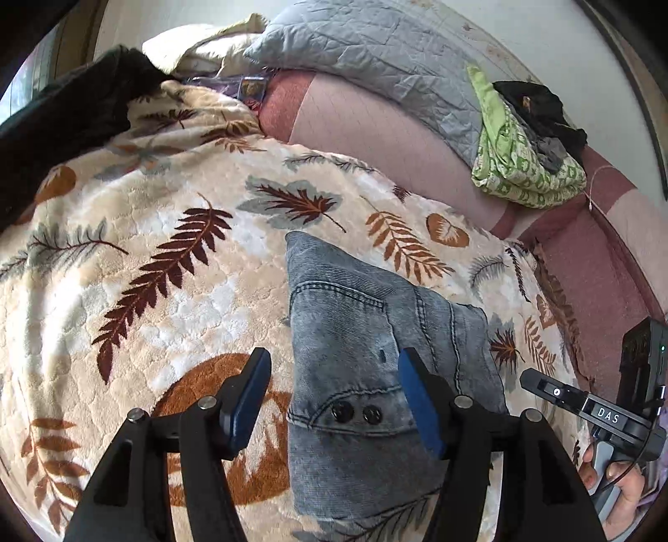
In this image, is the cream blanket located at (137, 292) over 10 centimeters away from the camera?
A. Yes
B. No
-> A
Estimate how far from the lens the surface at (250, 462) is.
A. 25.4 centimeters
B. 14.1 centimeters
-> B
Tell me the distance from the viewpoint to the surface at (386, 243).
A. 220.4 centimeters
B. 67.0 centimeters
C. 37.0 centimeters
D. 121.5 centimeters
-> C
Checking: how far is the surface at (476, 367) from the cream blanket located at (137, 292)?
A. 64.7 centimeters
B. 33.4 centimeters
-> B
Estimate how far the surface at (140, 234) lies from the surface at (173, 457) in the physical scene.
A. 11.4 centimeters
B. 21.1 centimeters
C. 72.9 centimeters
D. 39.2 centimeters
-> B
What's the z-distance of the surface at (476, 367) from the camera?
A. 48.4 centimeters
B. 10.5 centimeters
C. 103.7 centimeters
D. 22.6 centimeters
-> D
Compute the depth of the surface at (361, 112) in camera coordinates.
A. 47.4 centimeters
B. 75.6 centimeters
C. 192.8 centimeters
D. 120.7 centimeters
-> A
